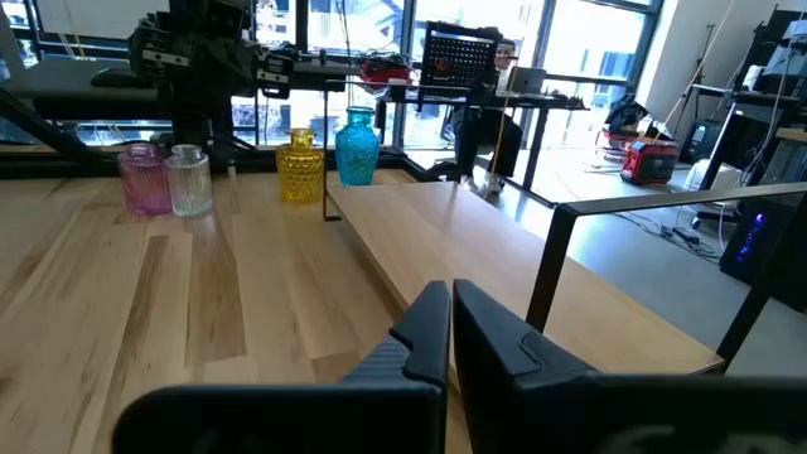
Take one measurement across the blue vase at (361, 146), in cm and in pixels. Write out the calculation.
Physical size ≈ 6.8 cm
Edges: (336, 146), (378, 146)
Size in pixels = 378 − 336 = 42 px
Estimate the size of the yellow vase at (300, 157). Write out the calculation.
Physical size ≈ 11.2 cm
Edges: (300, 129), (300, 202)
Size in pixels = 202 − 129 = 73 px
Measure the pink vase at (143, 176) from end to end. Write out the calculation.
Physical size ≈ 8.9 cm
Edges: (138, 144), (150, 215)
Size in pixels = √((150 − 138)² + (215 − 144)²) = 72 px
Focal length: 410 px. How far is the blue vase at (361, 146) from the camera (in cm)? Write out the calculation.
Depth = focal length × physical size / size in pixels = 410 × 6.8 / 42 = 66.4 cm
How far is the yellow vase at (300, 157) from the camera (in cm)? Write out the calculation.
Depth = focal length × physical size / size in pixels = 410 × 11.2 / 73 = 62.9 cm
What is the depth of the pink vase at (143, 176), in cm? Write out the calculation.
Depth = focal length × physical size / size in pixels = 410 × 8.9 / 72 = 50.7 cm
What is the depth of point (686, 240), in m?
2.894
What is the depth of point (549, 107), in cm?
291.7
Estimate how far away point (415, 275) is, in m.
0.364
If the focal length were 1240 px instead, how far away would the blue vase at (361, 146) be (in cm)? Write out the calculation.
Depth = focal length × physical size / size in pixels = 1240 × 6.8 / 42 = 200.8 cm
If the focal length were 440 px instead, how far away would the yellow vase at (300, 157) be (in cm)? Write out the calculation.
Depth = focal length × physical size / size in pixels = 440 × 11.2 / 73 = 67.5 cm
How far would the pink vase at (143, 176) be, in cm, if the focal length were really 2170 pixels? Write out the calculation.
Depth = focal length × physical size / size in pixels = 2170 × 8.9 / 72 = 268.2 cm
